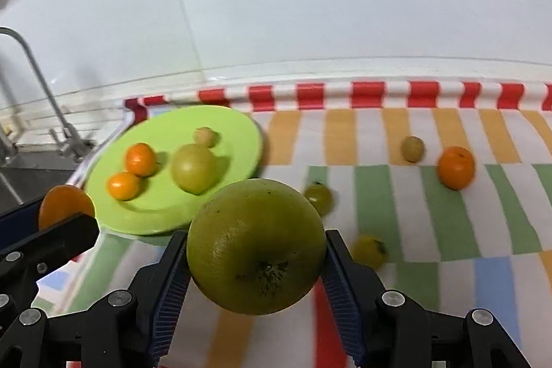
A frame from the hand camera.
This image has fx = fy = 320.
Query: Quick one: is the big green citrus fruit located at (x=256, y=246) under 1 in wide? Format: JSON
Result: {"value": false}
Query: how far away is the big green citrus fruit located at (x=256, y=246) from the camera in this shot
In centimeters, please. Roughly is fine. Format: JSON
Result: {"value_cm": 9}
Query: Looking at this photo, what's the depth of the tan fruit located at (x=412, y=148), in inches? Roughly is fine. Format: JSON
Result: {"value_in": 12}
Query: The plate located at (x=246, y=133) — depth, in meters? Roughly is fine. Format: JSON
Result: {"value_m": 0.37}
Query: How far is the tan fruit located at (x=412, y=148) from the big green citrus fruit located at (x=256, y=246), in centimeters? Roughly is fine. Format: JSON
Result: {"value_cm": 26}
